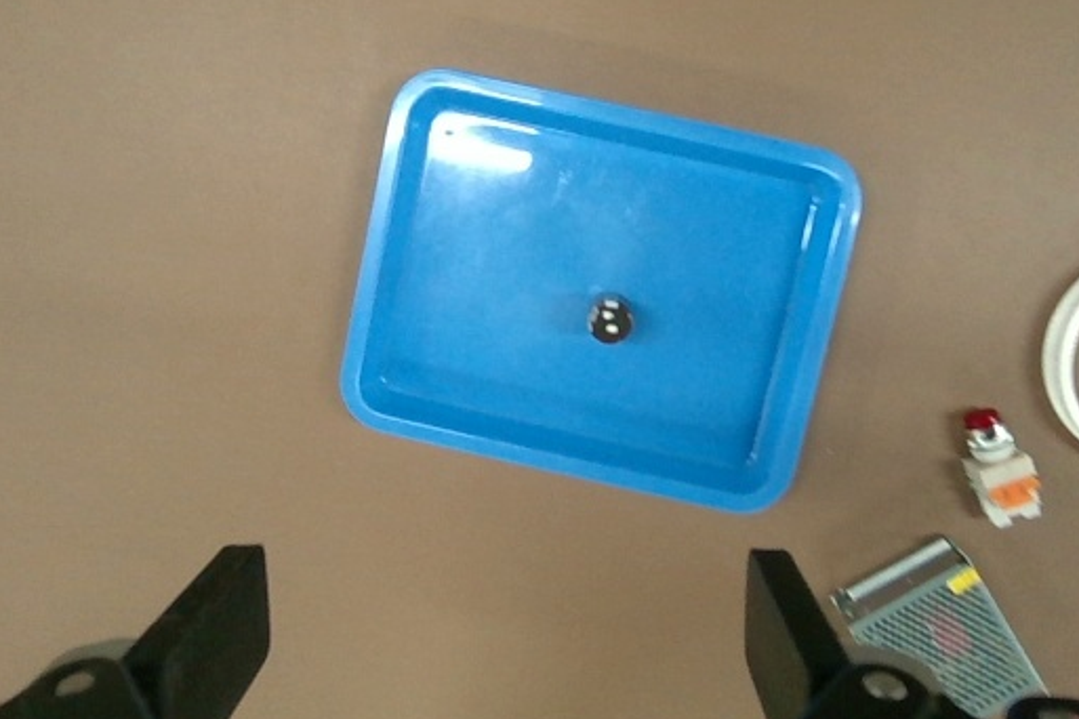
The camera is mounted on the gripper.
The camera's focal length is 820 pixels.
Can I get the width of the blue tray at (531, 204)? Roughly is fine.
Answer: approximately 33 centimetres
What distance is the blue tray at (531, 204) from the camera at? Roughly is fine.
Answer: approximately 60 centimetres
